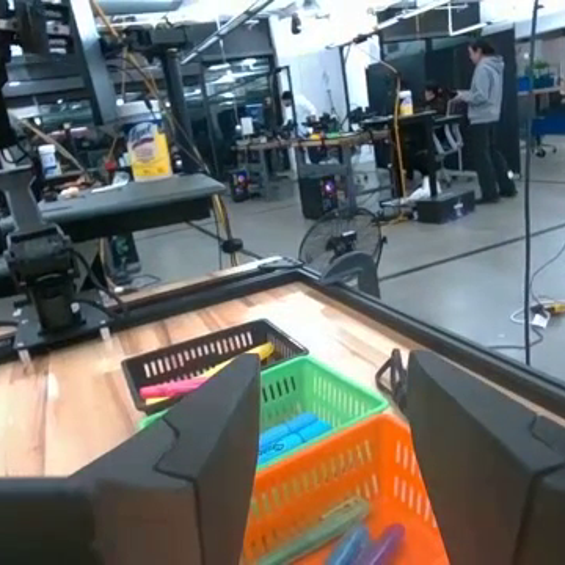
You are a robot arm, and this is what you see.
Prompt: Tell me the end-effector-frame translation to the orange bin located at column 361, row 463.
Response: right by 38mm, down by 176mm and forward by 181mm

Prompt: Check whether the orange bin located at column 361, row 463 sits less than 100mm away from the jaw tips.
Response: nope

